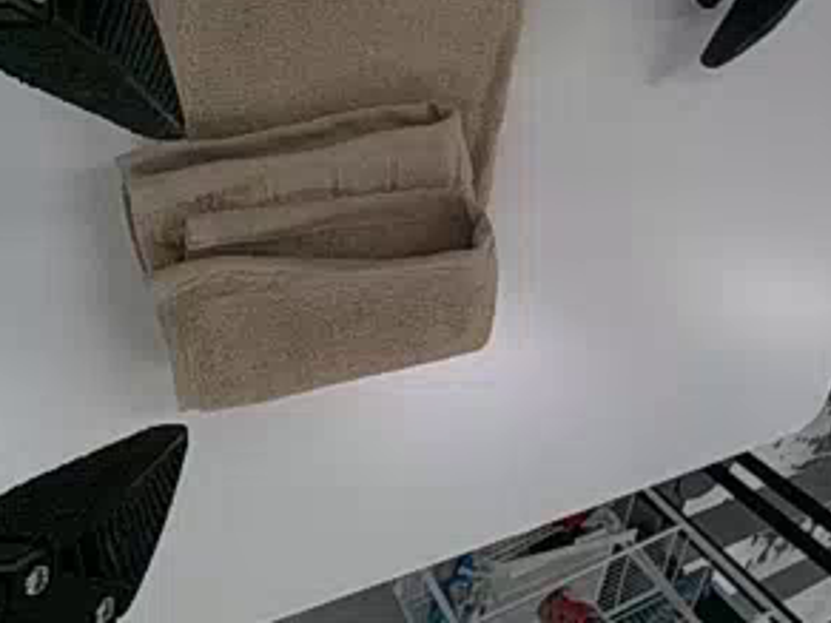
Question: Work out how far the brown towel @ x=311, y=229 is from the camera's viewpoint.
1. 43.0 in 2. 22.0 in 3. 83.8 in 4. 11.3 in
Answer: 4. 11.3 in

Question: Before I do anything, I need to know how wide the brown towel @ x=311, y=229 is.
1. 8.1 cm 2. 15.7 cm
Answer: 2. 15.7 cm

